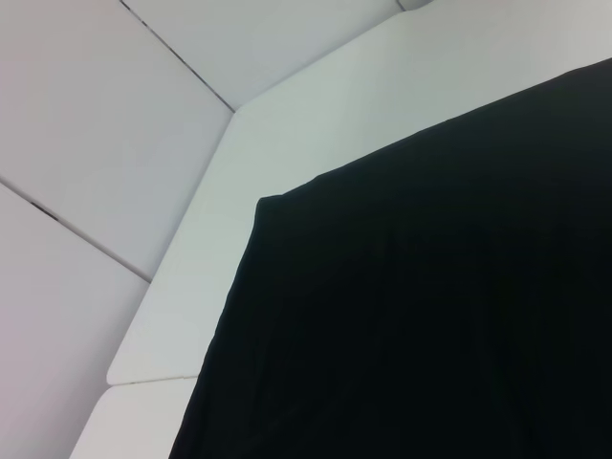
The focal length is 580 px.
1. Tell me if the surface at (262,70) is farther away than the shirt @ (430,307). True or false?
true
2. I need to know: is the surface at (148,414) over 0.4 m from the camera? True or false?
true
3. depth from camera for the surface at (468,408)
0.410 m from the camera.
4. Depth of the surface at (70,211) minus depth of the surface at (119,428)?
It's 0.139 m farther away.
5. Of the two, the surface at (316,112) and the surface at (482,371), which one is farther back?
That's the surface at (316,112).
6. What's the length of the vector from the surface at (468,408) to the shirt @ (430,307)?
Roughly 0.100 m in a straight line.
